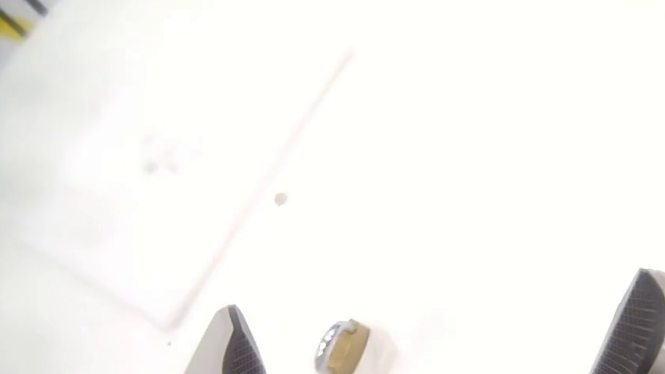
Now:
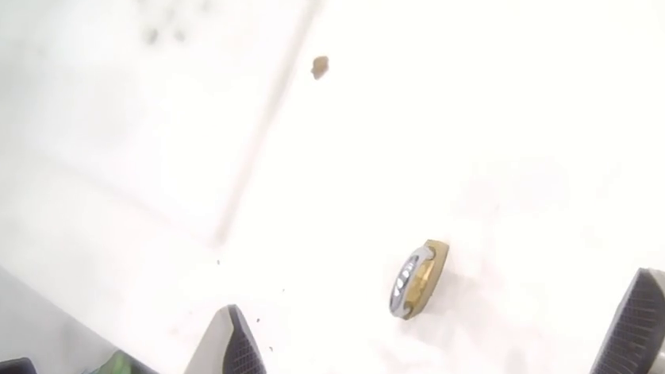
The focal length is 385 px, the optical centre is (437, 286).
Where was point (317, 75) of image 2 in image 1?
[278, 202]
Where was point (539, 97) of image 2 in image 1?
[439, 221]
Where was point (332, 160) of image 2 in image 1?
[283, 261]
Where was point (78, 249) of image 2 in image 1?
[38, 331]
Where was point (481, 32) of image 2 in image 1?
[399, 179]
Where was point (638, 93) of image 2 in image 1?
[506, 220]
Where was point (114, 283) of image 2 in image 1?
[66, 363]
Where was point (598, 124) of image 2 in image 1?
[481, 239]
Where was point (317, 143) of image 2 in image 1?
[273, 249]
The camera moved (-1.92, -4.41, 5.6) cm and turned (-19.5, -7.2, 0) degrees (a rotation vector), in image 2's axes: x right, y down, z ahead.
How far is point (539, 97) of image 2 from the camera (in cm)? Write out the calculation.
Match in image 1: (439, 221)
Lens distortion: small
With the camera's turn undone = (439, 221) rotated by (19.5, 7.2, 0) degrees = (492, 70)
Disparity in x = 492 − 539 = -47 px
Pixels from centre = 492 − 437 = 55 px
Depth = (focal length × move right − pixels from centre × move ahead) / disparity = (385 × (-1.92) − 55 × 5.6) / (-47) = (-739.2 − 308) / (-47) = -1047.2 / (-47) = 22.3 cm
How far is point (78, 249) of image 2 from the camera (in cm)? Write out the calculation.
Match in image 1: (38, 331)
Lens distortion: too large to triangulate
Depth by eye ≈ 28.4 cm
